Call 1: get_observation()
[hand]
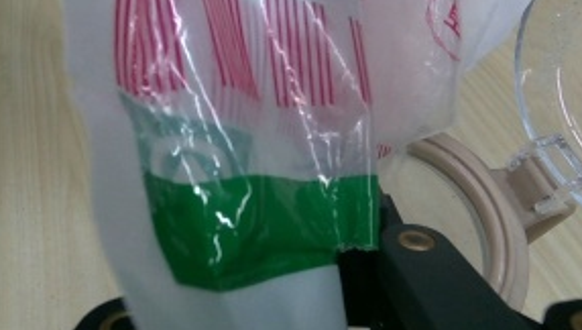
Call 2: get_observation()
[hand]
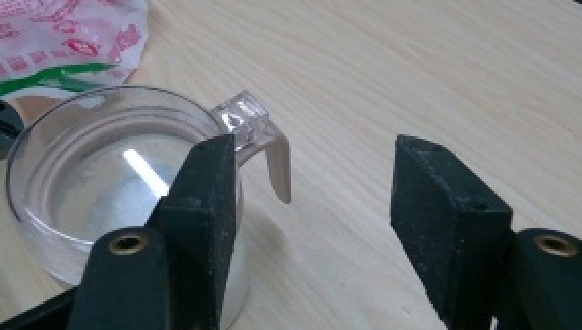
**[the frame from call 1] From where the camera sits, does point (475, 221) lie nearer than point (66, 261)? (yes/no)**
yes

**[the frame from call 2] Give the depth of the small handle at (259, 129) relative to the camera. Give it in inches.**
7

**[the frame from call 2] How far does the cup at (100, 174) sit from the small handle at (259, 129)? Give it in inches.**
3

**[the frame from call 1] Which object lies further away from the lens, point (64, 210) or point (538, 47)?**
point (64, 210)

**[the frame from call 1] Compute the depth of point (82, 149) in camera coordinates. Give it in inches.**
10

